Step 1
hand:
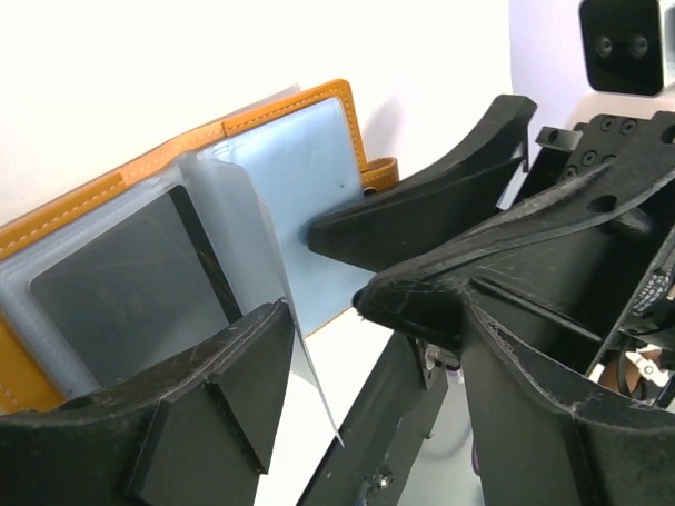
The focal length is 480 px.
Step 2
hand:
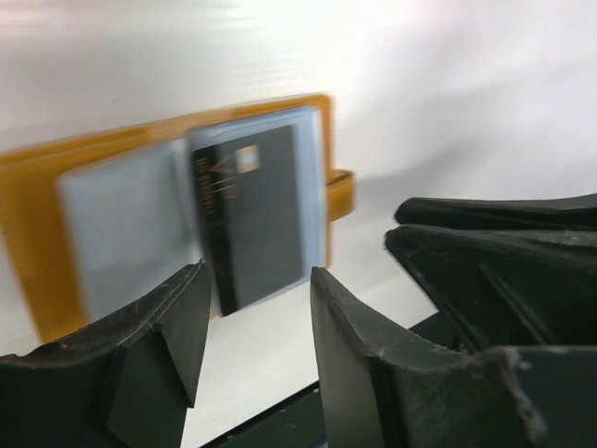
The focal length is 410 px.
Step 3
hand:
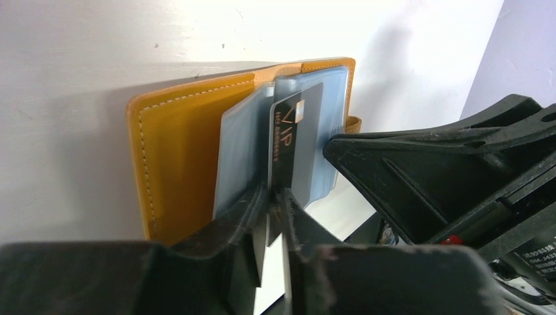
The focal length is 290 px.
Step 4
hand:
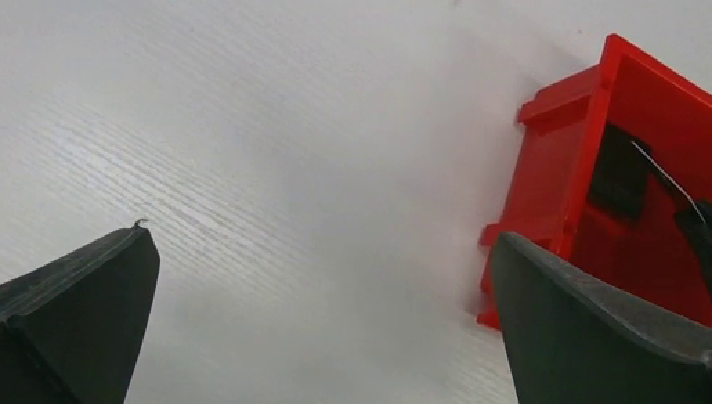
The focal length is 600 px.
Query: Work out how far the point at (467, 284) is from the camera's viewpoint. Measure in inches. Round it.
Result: 15 inches.
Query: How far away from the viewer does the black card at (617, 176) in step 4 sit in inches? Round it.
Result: 16 inches.
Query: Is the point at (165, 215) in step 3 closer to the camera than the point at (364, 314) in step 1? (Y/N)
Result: Y.
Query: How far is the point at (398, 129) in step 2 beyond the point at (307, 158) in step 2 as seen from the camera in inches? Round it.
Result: 2 inches.
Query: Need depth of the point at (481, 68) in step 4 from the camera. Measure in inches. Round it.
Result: 16 inches.
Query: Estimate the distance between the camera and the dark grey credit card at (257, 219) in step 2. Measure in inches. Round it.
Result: 8 inches.
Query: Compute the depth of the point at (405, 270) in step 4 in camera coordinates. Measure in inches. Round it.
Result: 14 inches.
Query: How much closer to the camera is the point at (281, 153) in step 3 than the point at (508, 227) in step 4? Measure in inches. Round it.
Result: 9 inches.
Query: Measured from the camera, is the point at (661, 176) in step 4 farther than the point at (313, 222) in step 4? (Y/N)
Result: Y.
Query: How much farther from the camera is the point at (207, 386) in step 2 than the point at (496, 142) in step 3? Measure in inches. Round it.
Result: 4 inches.
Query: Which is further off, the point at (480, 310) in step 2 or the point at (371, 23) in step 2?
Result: The point at (371, 23) in step 2.
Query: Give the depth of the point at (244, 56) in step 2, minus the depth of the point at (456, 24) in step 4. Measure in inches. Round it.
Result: -9 inches.
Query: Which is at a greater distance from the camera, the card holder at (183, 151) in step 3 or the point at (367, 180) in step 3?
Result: The point at (367, 180) in step 3.
